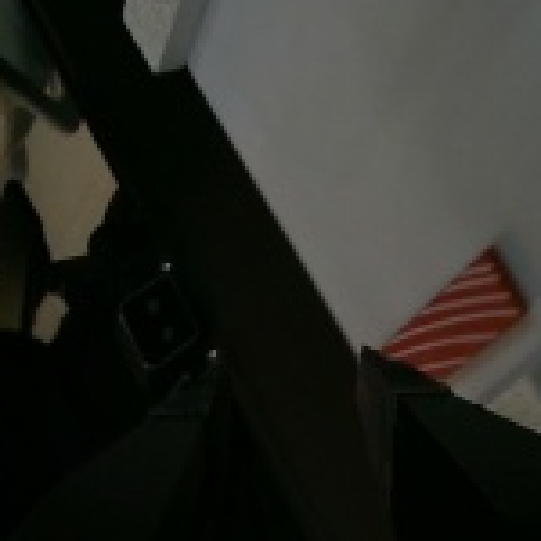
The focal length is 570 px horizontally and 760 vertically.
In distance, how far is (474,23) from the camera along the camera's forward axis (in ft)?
0.728

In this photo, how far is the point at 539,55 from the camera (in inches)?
8.24

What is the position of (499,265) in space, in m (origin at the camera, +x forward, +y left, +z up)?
(0.230, -0.093, 0.001)

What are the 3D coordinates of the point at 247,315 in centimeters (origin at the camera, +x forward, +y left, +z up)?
(33.7, 1.4, -2.0)

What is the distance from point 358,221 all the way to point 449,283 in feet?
0.160

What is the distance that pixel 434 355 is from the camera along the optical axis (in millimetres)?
255

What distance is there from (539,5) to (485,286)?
0.081 m

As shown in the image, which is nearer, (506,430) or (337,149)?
(506,430)

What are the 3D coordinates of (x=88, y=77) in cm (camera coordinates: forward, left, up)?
(40.6, 12.9, 10.2)

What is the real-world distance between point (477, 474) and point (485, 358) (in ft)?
0.547

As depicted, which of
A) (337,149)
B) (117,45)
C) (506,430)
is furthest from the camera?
(117,45)

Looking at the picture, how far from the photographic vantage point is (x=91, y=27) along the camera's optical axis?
39.4 cm

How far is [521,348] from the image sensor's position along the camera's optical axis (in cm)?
22.9

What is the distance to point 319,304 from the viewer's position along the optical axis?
30.1 centimetres

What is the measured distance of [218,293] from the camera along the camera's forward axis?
349mm

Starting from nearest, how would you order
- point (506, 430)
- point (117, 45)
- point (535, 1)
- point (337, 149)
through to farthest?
point (506, 430), point (535, 1), point (337, 149), point (117, 45)

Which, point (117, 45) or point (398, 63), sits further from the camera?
point (117, 45)

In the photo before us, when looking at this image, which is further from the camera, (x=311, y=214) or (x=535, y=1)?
(x=311, y=214)

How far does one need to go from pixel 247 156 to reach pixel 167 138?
71 mm

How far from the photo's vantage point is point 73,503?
8.2 cm

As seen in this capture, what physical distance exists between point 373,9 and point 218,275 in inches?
5.96

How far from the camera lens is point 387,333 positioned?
10.72 inches

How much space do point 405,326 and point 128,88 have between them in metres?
0.224
